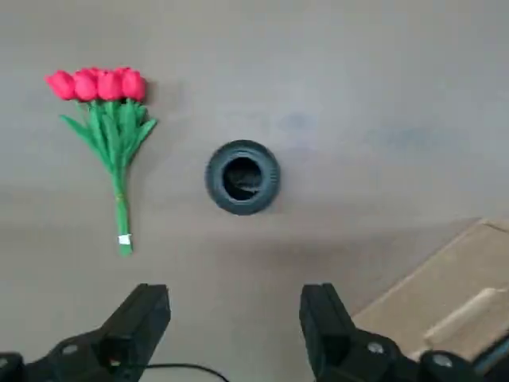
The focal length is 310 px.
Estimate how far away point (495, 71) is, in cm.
52.2
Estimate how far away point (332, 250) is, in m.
0.58
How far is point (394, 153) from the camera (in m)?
0.55
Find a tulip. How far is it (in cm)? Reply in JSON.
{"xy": [60, 81], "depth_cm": 46.2}
